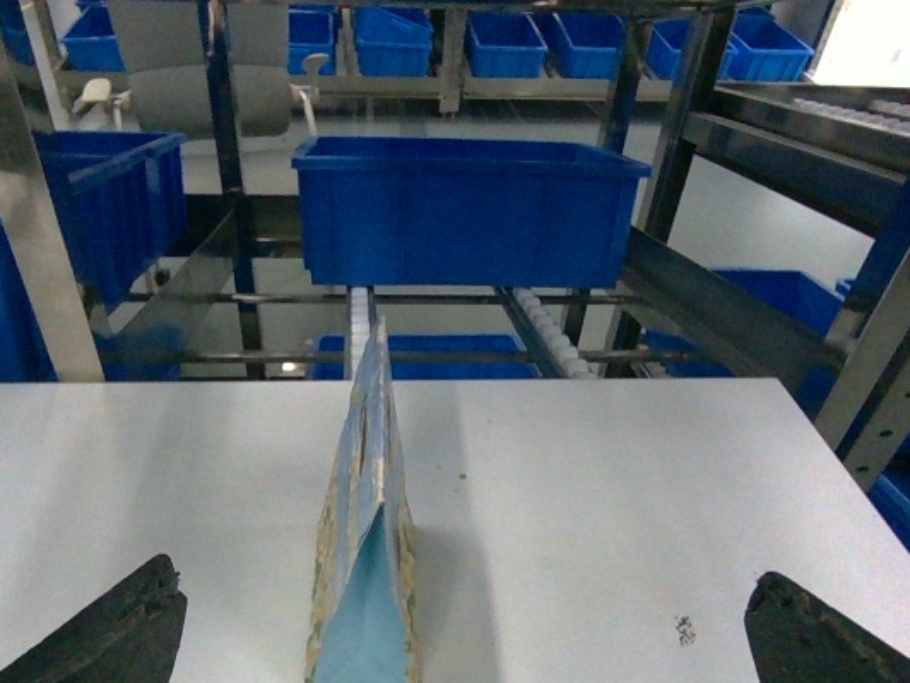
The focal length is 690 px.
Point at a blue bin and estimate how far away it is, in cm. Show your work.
Position in the image: (397, 209)
Opposite edges: (301, 210), (629, 213)
Size in pixels = √((629 − 301)² + (213 − 210)²) = 328 px
Physical size ≈ 43.3 cm
Distance = focal length × physical size / size in pixels = 690 × 43.3 / 328 = 91.1 cm
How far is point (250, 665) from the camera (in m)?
0.35
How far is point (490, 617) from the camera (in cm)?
37.8
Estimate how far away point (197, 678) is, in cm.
34.4
